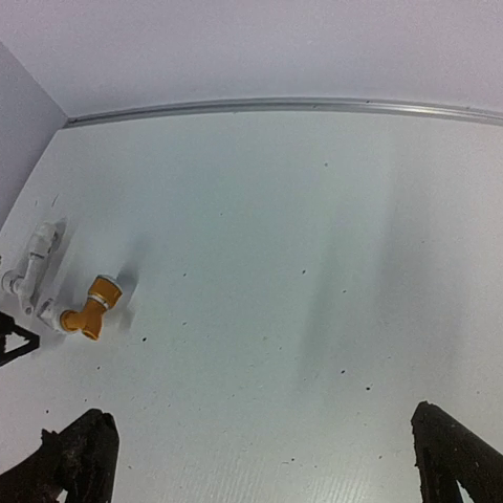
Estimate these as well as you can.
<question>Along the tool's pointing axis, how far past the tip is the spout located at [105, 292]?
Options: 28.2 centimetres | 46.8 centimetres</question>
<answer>28.2 centimetres</answer>
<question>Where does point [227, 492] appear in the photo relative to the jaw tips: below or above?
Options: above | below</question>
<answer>below</answer>
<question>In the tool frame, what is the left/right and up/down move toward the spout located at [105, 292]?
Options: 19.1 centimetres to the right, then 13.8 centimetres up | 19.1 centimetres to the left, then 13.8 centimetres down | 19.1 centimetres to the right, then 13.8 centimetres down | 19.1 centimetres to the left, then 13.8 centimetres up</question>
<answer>19.1 centimetres to the left, then 13.8 centimetres down</answer>
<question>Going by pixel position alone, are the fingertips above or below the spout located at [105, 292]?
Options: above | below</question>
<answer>below</answer>
